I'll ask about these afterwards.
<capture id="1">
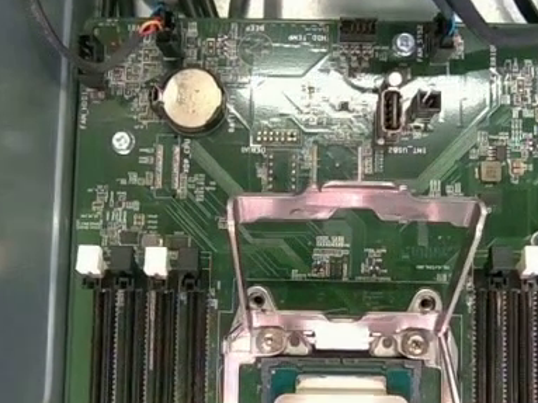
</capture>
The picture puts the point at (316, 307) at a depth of 18.1 centimeters.
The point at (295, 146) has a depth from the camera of 18.8 centimeters.
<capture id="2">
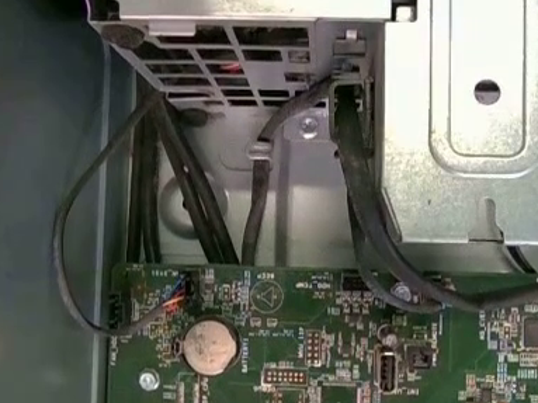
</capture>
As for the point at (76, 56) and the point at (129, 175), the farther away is the point at (129, 175).
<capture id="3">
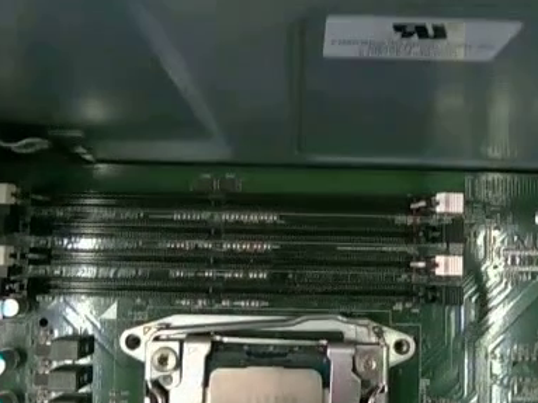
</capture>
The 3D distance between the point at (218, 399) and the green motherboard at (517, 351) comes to 10.6 centimeters.
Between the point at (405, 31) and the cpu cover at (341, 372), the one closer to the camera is the point at (405, 31).
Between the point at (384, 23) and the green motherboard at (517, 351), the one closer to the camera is the point at (384, 23).
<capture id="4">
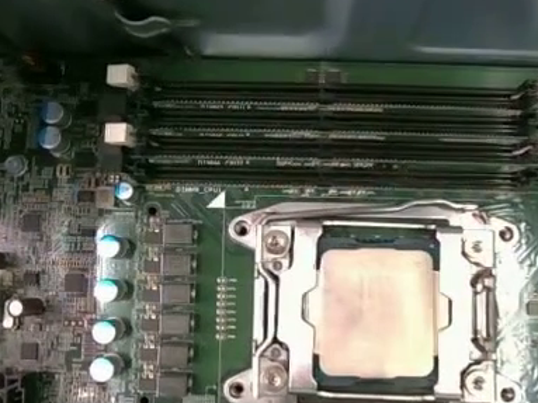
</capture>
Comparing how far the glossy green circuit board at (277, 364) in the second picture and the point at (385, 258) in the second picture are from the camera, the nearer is the point at (385, 258) in the second picture.
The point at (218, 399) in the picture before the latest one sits 18.5 centimeters from the camera.
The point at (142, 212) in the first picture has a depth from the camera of 18.9 centimeters.
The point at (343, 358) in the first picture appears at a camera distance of 17.5 centimeters.
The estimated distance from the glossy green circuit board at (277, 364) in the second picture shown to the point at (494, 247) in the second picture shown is 9.7 centimeters.
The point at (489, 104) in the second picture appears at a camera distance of 13.0 centimeters.
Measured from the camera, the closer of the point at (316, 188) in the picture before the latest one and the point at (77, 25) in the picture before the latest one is the point at (77, 25) in the picture before the latest one.
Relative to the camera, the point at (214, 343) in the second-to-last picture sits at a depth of 19.0 centimeters.
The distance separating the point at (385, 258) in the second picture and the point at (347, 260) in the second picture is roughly 7.3 centimeters.
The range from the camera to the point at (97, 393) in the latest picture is 19.2 centimeters.
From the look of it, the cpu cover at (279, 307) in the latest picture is 18.9 centimeters from the camera.
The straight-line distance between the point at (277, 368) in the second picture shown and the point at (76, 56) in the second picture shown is 13.0 centimeters.
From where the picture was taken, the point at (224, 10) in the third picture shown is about 8.6 centimeters away.
